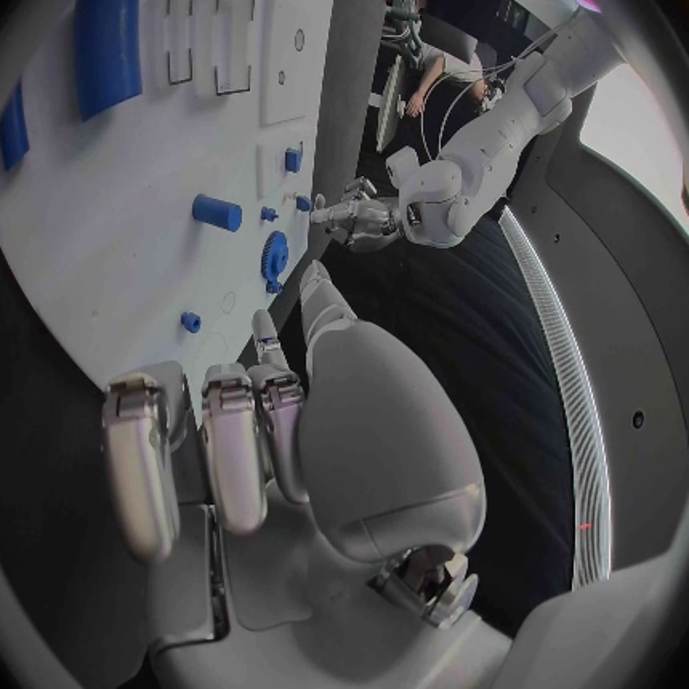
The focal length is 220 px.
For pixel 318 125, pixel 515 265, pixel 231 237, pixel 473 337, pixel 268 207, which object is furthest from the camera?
pixel 515 265

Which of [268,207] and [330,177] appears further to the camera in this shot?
[330,177]

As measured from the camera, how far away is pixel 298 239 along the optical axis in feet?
1.199

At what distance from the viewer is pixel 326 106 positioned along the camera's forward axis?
27.0 centimetres

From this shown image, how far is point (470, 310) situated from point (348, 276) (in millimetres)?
725

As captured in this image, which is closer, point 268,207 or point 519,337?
point 268,207

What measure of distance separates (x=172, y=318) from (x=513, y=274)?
2348 mm

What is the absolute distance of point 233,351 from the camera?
25.3cm

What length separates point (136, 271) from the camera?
87 millimetres

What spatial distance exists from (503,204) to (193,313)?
378.7cm

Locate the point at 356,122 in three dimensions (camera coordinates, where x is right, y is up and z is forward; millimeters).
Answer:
(40, 459, 444)

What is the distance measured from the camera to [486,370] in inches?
36.54

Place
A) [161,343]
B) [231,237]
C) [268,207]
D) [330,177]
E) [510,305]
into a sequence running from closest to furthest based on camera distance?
[161,343] < [231,237] < [268,207] < [330,177] < [510,305]

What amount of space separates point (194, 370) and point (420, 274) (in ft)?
3.931

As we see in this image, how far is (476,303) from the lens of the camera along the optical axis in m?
1.180

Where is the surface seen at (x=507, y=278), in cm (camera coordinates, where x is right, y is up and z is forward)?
(142.1, 45.5, 154.4)

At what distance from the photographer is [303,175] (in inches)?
11.40

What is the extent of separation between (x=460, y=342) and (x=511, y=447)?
1.549 feet

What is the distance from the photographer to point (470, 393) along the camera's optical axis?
2.783ft

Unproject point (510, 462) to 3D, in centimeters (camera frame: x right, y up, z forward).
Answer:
(72.9, -40.7, 73.1)

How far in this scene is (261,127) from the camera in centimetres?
15.9

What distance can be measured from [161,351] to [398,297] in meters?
1.004

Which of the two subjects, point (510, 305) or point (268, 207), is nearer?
point (268, 207)
